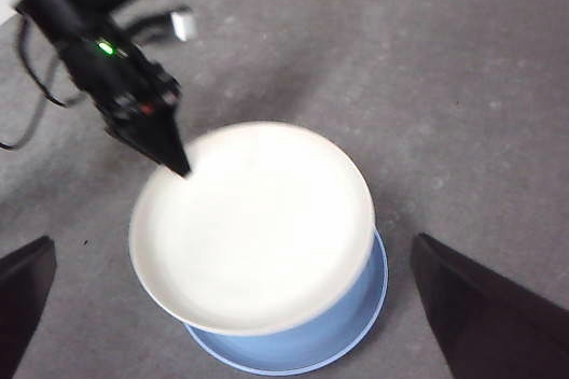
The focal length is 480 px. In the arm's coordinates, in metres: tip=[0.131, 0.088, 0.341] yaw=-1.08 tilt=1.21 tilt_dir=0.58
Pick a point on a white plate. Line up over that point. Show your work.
White plate: pixel (247, 248)
Going straight down, the gripper lands: below the picture
Error right in the picture: about -0.039 m
Error up in the picture: about 0.156 m
Picture right, in the arm's axes = (cos(yaw), sin(yaw)) = (cos(-1.08), sin(-1.08)) = (0.471, -0.882)
Picture up, in the arm's axes = (-sin(yaw), cos(yaw)) = (0.882, 0.471)
Move = error right * picture right + error up * picture up = -0.039 * (0.471, -0.882) + 0.156 * (0.882, 0.471) = (0.119, 0.108) m
Goal = tip + move = (0.131, 0.088) + (0.119, 0.108) = (0.250, 0.196) m
Length of the move = sqrt(0.119^2 + 0.108^2) = 0.161 m
Lined up already (within 0.02 m)? 0.161 >= 0.02, so no
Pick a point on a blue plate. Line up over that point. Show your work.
Blue plate: pixel (308, 346)
Going straight down, the gripper lands: below the picture
Error right in the picture: about -0.005 m
Error up in the picture: about 0.112 m
Picture right, in the arm's axes = (cos(yaw), sin(yaw)) = (cos(-1.08), sin(-1.08)) = (0.471, -0.882)
Picture up, in the arm's axes = (-sin(yaw), cos(yaw)) = (0.882, 0.471)
Move = error right * picture right + error up * picture up = -0.005 * (0.471, -0.882) + 0.112 * (0.882, 0.471) = (0.096, 0.057) m
Goal = tip + move = (0.131, 0.088) + (0.096, 0.057) = (0.227, 0.145) m
Length of the move = sqrt(0.096^2 + 0.057^2) = 0.112 m
Lined up already (within 0.02 m)? 0.112 >= 0.02, so no
